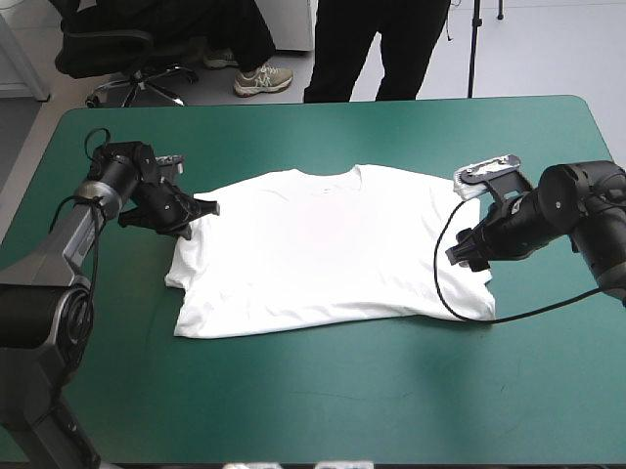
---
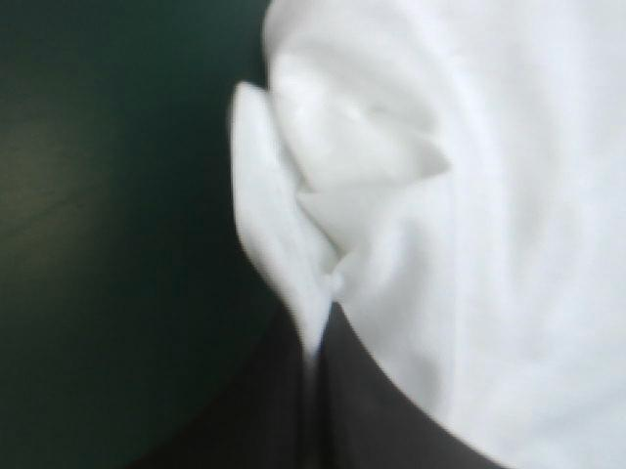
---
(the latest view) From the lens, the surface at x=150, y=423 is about 7 inches away.
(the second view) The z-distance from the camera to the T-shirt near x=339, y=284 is 6 inches.
